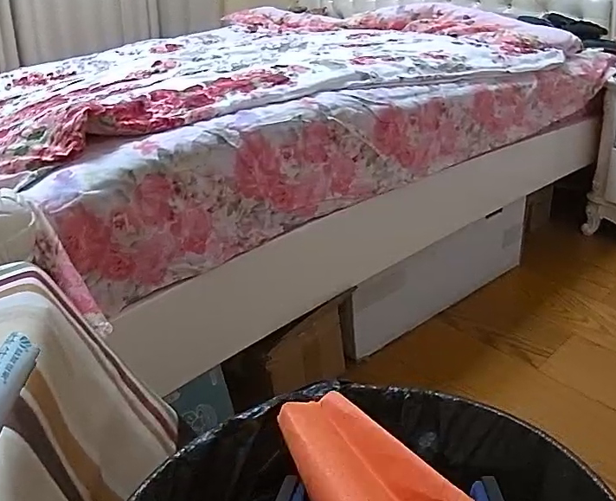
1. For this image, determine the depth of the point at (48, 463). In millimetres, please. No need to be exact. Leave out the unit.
246
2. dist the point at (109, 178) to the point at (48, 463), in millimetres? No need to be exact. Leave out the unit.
450
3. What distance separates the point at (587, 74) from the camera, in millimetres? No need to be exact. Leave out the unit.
1314
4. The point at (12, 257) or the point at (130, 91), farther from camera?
point at (130, 91)
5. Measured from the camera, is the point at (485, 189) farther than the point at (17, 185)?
Yes
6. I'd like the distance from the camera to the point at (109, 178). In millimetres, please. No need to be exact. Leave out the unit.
635
